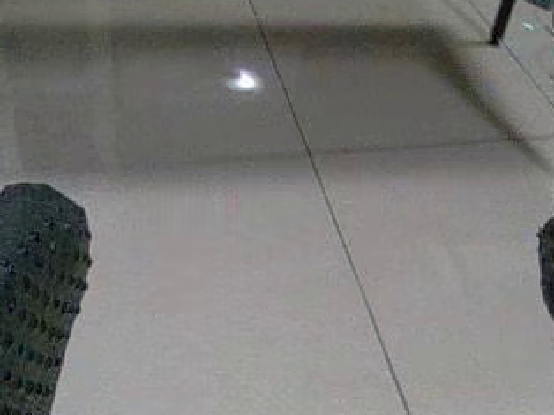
- How far into the scene is the surface at (x=14, y=110), counting from the camera (cm)?
- about 120.1 cm
- Is the surface at (x=57, y=322) further back in the scene than the surface at (x=314, y=212)?
- no
- Compute the depth of the surface at (x=514, y=133) in camera coordinates. Give it in cm.
- about 130.2 cm
- What's the z-distance of the surface at (x=318, y=181) from the camera (cm)?
- about 116.7 cm
- Need the closer of the surface at (x=346, y=186) and the surface at (x=547, y=9) to the camera.
- the surface at (x=346, y=186)
- The surface at (x=547, y=9) and the surface at (x=318, y=181): distance (cm)?
- about 83.1 cm
